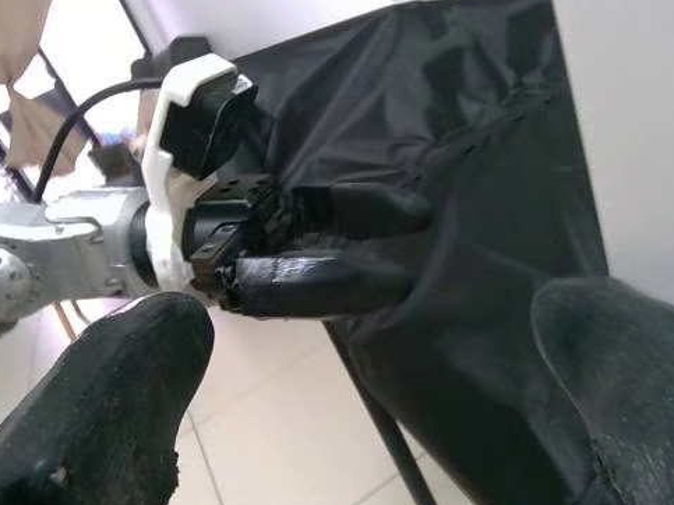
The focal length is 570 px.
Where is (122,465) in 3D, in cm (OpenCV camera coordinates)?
(-2.6, 2.6, 6.8)

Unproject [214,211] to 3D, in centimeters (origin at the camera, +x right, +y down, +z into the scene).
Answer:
(-5.1, -1.7, 23.1)

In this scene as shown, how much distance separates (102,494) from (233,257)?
0.149 metres

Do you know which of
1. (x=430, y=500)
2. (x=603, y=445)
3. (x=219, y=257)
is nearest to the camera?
(x=603, y=445)

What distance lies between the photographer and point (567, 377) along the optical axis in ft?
0.306

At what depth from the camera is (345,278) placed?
0.187 m

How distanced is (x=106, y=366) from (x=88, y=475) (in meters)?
0.014

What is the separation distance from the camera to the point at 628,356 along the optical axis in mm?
77

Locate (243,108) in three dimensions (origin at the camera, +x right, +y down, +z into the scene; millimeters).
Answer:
(-40, -62, 240)

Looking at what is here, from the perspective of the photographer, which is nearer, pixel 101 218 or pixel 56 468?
pixel 56 468

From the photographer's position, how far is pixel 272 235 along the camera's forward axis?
237 millimetres

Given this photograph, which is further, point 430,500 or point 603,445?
point 430,500

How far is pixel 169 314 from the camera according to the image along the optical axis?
0.087 m

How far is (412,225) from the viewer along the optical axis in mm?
265

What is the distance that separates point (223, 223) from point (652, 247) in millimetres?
164

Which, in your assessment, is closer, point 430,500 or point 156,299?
point 156,299

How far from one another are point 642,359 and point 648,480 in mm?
15

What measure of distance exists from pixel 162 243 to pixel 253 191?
0.141ft

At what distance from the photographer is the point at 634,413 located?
74 mm

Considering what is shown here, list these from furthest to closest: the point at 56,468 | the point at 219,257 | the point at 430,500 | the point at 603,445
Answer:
the point at 430,500
the point at 219,257
the point at 603,445
the point at 56,468

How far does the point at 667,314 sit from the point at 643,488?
0.023 metres

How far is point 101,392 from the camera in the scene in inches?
2.63

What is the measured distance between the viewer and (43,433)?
0.060 meters
